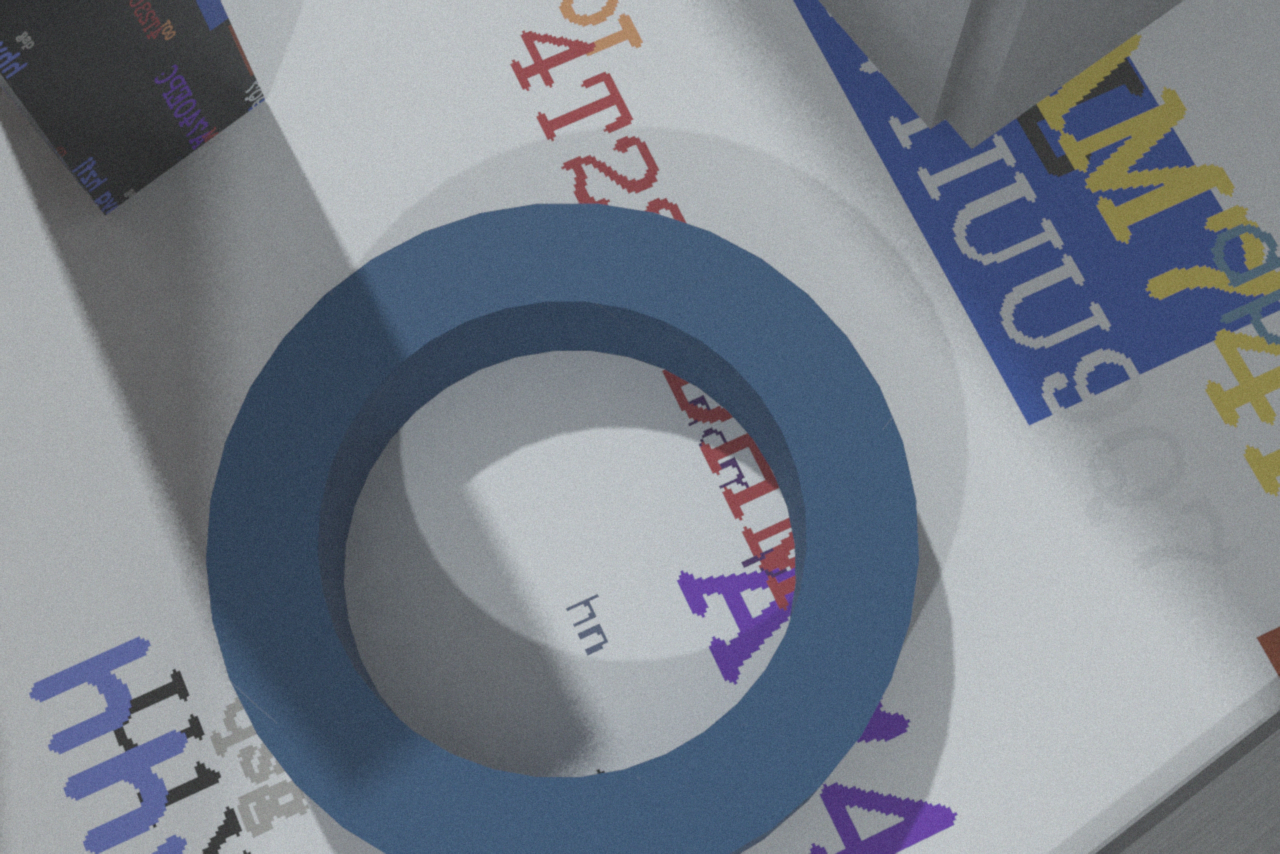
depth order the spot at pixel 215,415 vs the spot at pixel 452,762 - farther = spot at pixel 215,415
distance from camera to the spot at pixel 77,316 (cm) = 31.4
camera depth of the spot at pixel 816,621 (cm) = 27.2
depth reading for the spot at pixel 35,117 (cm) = 28.2
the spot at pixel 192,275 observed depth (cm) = 31.6
